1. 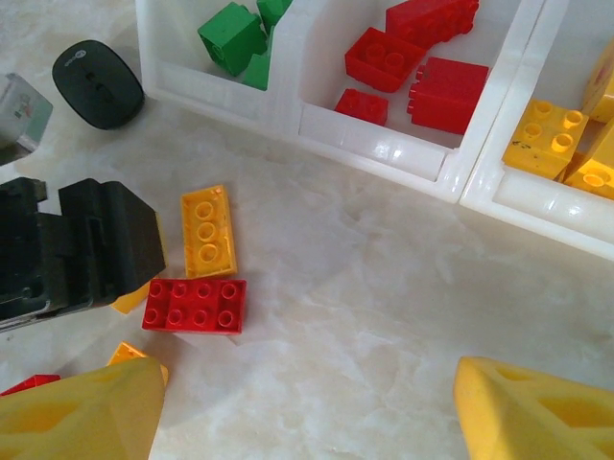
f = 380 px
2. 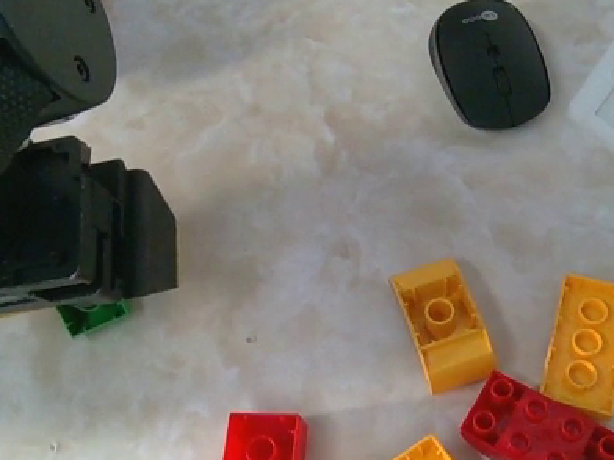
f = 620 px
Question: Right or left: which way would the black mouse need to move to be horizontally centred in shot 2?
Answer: left

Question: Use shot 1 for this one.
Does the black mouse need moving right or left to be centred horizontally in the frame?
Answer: right

